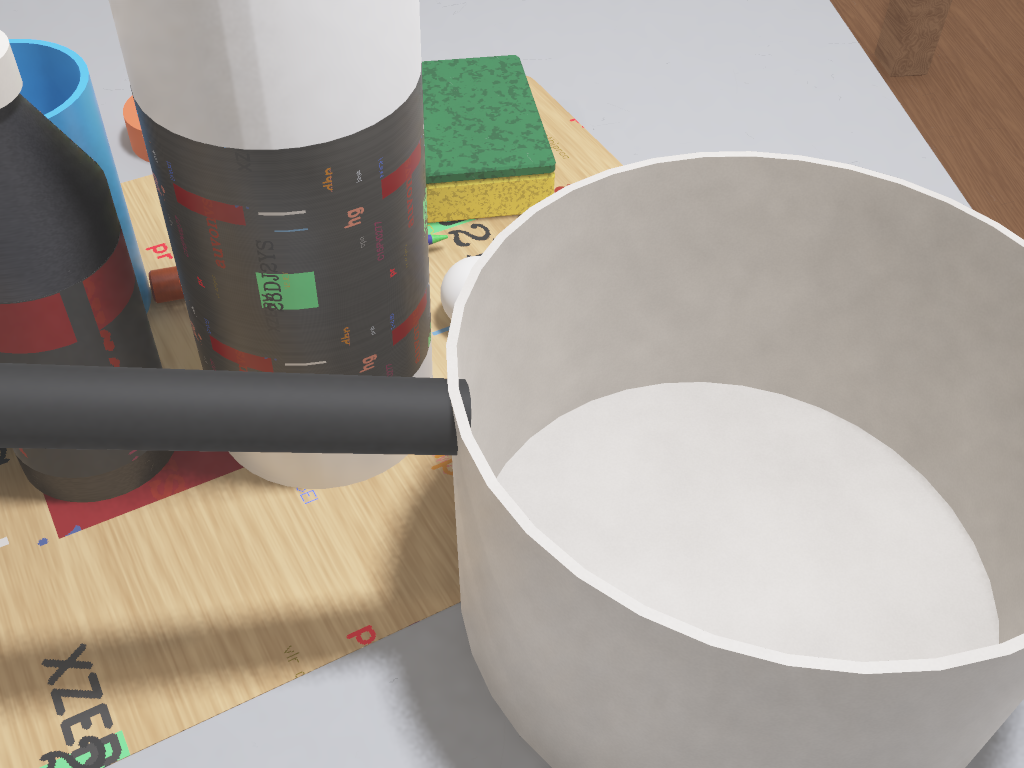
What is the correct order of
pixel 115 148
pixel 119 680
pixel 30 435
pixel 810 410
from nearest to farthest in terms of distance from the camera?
pixel 30 435 → pixel 119 680 → pixel 810 410 → pixel 115 148

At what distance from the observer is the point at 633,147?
1.913ft

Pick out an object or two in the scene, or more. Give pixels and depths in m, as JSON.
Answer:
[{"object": "pot", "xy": [691, 462], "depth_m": 0.432}]

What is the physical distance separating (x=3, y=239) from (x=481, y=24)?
402mm

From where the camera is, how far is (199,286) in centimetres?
36.2

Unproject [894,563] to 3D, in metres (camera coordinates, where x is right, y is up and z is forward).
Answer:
(0.139, -0.065, 0.402)

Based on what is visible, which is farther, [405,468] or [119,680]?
[405,468]

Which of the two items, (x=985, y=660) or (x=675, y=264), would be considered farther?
(x=675, y=264)

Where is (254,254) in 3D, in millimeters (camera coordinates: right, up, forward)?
(-79, 40, 338)

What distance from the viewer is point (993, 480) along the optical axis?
39.3cm

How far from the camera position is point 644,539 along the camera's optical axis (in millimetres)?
407

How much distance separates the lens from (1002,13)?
2.60 m

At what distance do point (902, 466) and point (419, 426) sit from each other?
8.82 inches

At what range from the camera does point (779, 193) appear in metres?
0.39

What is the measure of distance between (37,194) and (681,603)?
0.814ft

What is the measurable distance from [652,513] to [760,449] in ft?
0.18

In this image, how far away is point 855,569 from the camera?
0.40 meters

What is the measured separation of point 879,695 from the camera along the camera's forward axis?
25.7cm
